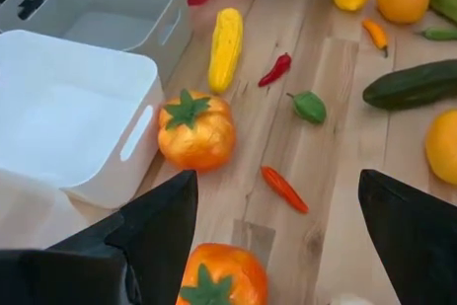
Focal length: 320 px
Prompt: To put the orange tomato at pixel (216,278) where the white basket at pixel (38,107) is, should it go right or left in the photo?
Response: left

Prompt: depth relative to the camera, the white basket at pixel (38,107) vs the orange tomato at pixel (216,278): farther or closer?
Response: farther

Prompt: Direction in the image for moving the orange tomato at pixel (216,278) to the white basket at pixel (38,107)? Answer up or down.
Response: up

